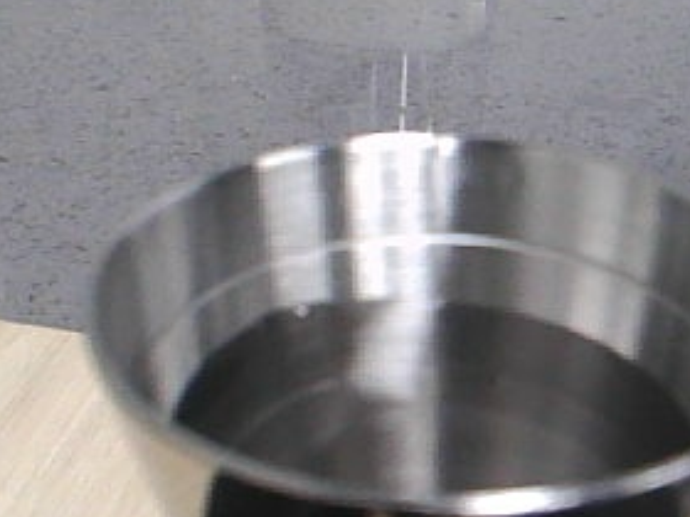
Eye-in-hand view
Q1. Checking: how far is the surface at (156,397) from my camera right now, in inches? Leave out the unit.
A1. 3.5

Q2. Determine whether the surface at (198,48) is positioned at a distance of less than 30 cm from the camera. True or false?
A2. false

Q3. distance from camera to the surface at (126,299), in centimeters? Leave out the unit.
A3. 8.8

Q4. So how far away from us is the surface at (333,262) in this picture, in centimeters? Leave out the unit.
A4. 10.1

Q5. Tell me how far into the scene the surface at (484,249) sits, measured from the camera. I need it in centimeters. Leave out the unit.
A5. 10.2

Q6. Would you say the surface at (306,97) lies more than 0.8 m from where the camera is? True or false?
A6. false

